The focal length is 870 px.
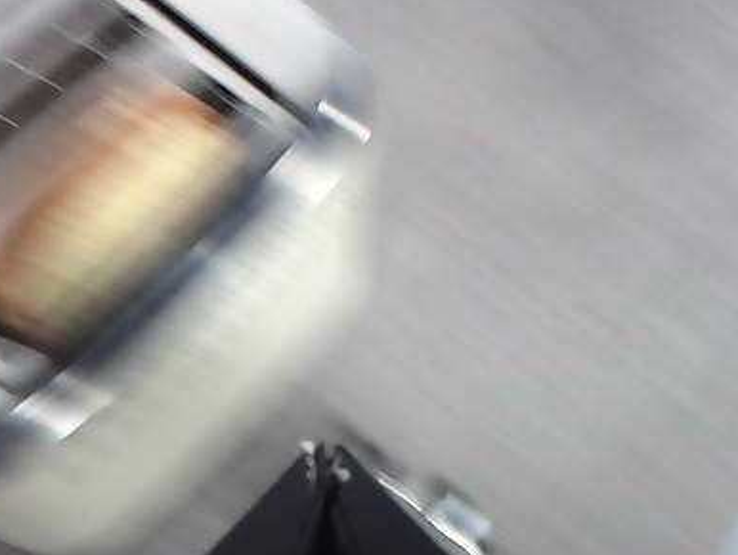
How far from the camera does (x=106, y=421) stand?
30.6cm

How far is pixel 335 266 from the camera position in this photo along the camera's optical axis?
0.40 m

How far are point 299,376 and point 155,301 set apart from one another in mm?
189

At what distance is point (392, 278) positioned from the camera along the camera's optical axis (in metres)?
0.53

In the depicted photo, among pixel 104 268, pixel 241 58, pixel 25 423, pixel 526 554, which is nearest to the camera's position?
pixel 25 423

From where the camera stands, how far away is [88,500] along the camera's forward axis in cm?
34.1

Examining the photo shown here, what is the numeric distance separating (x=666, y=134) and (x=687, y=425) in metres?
0.20

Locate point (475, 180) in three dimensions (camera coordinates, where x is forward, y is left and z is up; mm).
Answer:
(559, -67, 62)

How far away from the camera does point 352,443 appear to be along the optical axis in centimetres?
48.2

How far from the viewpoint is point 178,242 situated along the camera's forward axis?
1.077ft

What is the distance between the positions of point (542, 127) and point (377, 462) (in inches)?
9.80

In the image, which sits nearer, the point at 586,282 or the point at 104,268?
the point at 104,268

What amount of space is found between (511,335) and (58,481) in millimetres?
287

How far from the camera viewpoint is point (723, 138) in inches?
22.66

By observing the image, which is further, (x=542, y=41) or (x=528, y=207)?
(x=542, y=41)

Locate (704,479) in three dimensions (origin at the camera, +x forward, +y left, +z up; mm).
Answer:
(476, -180, -109)

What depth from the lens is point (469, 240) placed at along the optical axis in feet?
1.77

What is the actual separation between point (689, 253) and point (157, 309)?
0.35m

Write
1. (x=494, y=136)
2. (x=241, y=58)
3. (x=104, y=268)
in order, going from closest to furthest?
(x=104, y=268) < (x=241, y=58) < (x=494, y=136)

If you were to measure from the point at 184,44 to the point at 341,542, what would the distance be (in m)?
0.31

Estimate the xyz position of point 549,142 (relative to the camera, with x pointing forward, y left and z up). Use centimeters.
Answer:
(57.3, -11.7, 8.7)

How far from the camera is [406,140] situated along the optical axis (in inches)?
22.52

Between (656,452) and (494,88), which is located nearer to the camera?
(656,452)
